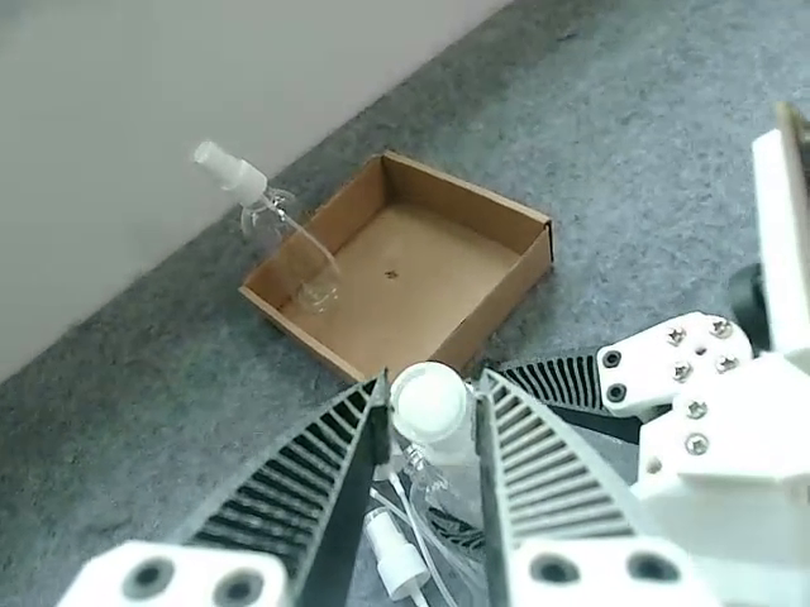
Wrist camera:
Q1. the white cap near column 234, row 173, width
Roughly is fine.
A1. ~19 millimeters

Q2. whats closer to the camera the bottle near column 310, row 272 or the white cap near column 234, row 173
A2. The white cap

